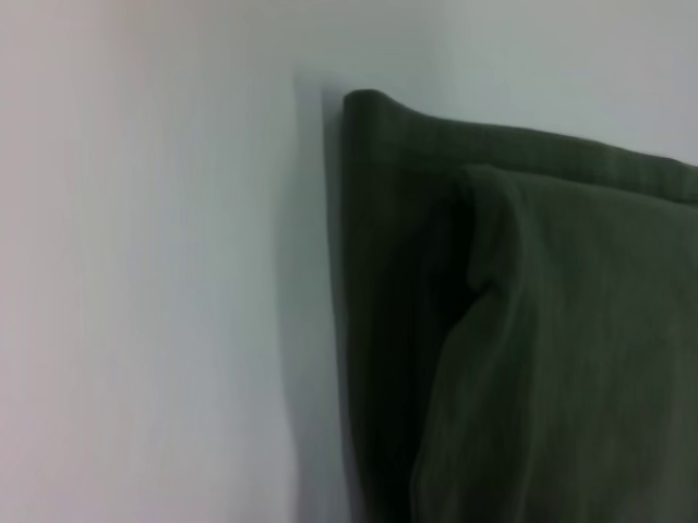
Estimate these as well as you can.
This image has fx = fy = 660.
Operator: What's nearer the camera in this picture, point (372, 251) or point (92, 462)? Tell me briefly.
Robot: Comparing point (372, 251) and point (92, 462), the smaller distance from the camera belongs to point (92, 462).
Operator: From this vantage point, how far off is point (382, 239)? Round it. Tell me briefly.
Robot: Relative to the camera, point (382, 239) sits at a depth of 19 centimeters.
Operator: Less than 10 centimeters between the lens and point (70, 408)?
Robot: No
Operator: Of point (36, 357) and point (424, 474), which is a longer way from the camera? Tell me briefly.
Robot: Comparing how far point (36, 357) and point (424, 474) are from the camera, the farther is point (424, 474).
Operator: Camera-to-point (68, 235) range? Round it. Tell me briefly.
Robot: Point (68, 235) is at a depth of 14 centimeters.
